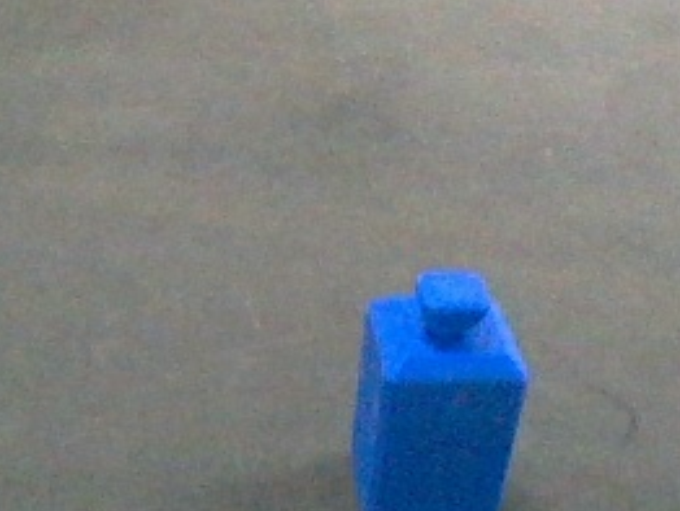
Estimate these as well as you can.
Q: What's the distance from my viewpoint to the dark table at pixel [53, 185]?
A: 59.5 cm
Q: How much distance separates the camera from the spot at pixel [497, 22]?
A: 97.0 cm
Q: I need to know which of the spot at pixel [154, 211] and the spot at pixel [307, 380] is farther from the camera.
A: the spot at pixel [154, 211]
